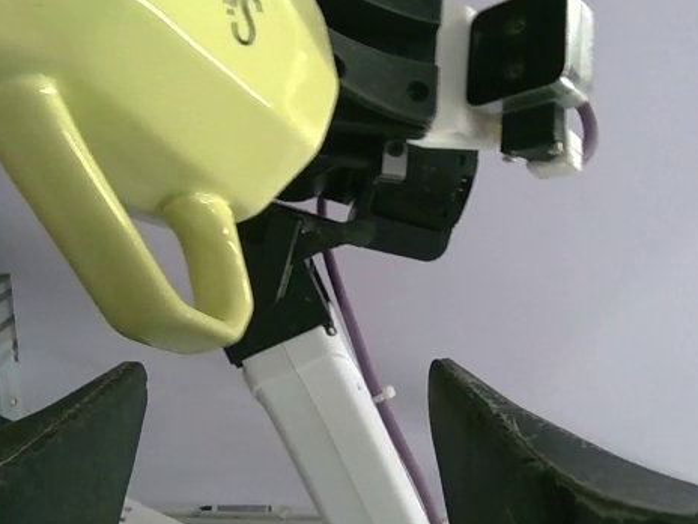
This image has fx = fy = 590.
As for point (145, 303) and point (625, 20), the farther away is point (625, 20).
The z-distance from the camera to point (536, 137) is 0.218m.
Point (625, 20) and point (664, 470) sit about 0.503m from each other.
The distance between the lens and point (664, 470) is 0.697m.
